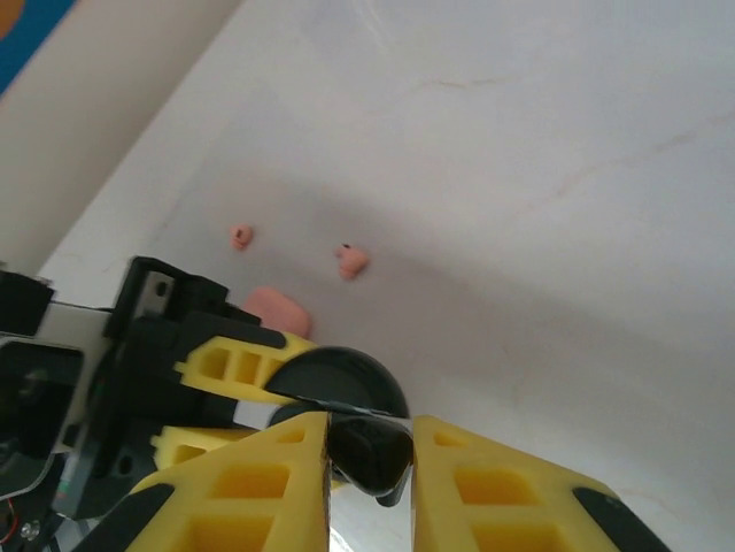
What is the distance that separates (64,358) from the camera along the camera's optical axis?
0.132 metres

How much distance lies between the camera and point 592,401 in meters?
0.206

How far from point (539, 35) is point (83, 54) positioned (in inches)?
22.57

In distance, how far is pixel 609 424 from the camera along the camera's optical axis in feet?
0.652

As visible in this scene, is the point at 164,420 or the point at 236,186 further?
the point at 236,186

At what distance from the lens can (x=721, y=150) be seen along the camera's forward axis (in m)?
0.224

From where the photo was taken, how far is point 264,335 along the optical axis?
160 mm

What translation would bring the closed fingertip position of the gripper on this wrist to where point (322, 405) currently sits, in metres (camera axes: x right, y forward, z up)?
(-0.014, 0.038, -0.004)

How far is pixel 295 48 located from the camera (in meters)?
0.491

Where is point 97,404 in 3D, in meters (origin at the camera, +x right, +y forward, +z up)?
(-0.095, 0.159, -0.046)

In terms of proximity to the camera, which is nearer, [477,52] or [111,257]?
[477,52]

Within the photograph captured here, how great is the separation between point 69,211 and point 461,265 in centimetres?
61.0

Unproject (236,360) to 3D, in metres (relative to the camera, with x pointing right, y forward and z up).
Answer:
(-0.045, 0.157, -0.029)

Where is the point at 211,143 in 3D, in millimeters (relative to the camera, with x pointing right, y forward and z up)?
(-169, 494, 146)

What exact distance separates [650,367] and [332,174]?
259mm

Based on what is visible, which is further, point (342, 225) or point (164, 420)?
point (342, 225)

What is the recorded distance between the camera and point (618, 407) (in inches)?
7.86

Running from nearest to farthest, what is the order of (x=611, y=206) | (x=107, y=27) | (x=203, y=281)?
(x=203, y=281)
(x=611, y=206)
(x=107, y=27)

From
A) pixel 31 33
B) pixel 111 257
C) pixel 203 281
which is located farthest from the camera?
pixel 31 33

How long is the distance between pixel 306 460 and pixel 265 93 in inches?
18.76

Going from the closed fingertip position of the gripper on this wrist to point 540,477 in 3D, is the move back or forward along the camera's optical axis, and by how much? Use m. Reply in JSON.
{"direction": "back", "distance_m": 0.028}

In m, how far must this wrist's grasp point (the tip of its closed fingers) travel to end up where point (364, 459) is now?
0.011

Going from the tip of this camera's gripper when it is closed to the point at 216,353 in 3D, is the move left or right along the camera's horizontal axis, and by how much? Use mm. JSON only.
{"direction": "left", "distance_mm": 54}

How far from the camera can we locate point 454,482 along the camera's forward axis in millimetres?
66

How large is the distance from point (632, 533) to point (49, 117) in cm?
73.2

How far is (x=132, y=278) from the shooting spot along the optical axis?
6.95 inches

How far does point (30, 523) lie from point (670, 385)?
17.78 inches
